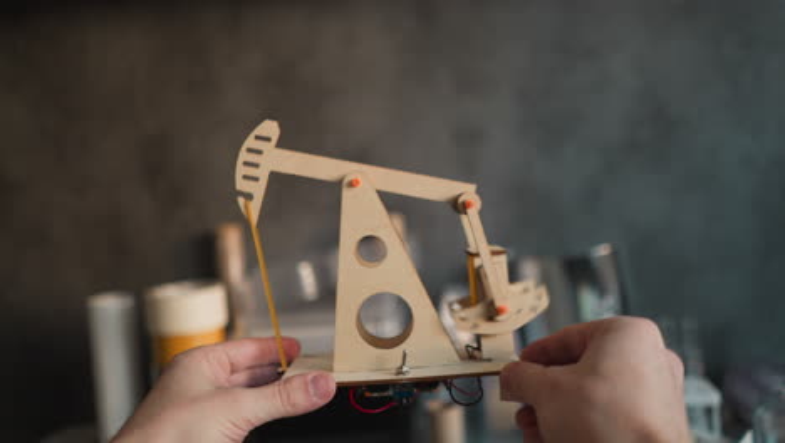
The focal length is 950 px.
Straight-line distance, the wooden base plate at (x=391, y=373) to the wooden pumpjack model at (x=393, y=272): 7 cm.
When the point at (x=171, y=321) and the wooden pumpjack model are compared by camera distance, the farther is the point at (x=171, y=321).
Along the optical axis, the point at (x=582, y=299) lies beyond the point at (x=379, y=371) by 30 cm.
